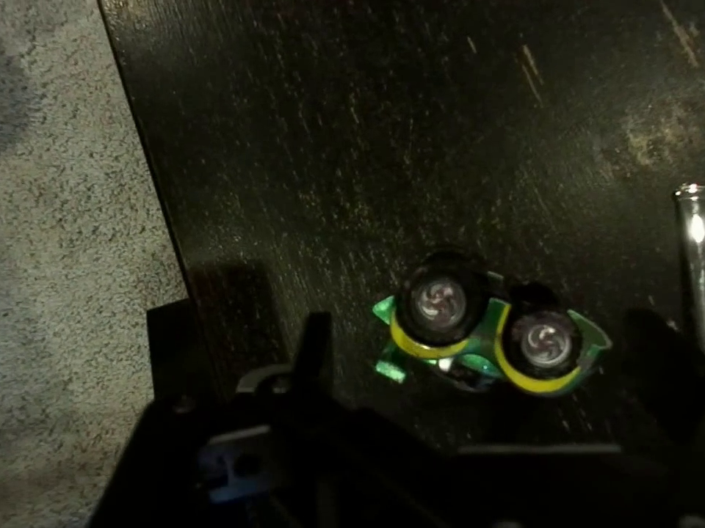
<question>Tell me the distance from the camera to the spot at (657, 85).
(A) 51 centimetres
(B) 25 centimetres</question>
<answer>(B) 25 centimetres</answer>
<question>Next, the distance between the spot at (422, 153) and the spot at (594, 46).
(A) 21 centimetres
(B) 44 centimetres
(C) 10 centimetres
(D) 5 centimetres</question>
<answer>(C) 10 centimetres</answer>
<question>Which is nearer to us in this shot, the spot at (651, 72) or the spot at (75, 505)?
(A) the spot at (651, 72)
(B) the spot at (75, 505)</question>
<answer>(A) the spot at (651, 72)</answer>
